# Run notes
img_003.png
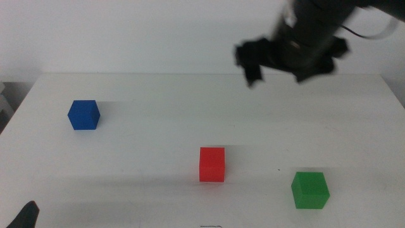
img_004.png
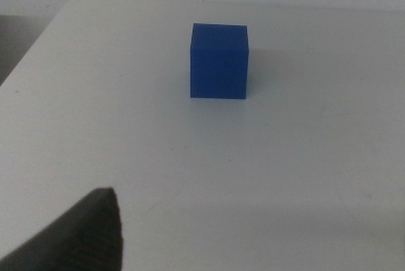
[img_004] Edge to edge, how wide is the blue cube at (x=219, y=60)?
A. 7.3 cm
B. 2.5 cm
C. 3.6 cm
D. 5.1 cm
D
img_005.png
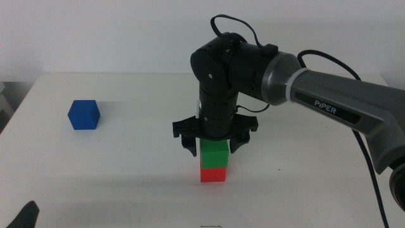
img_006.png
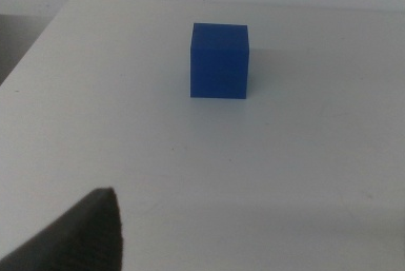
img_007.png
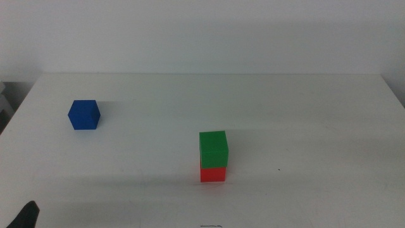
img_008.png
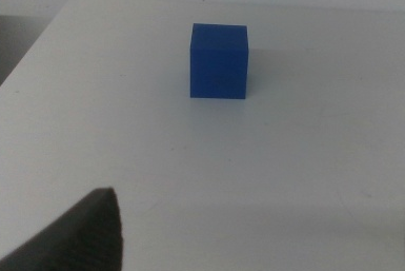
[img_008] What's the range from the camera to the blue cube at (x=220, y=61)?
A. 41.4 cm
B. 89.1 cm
A
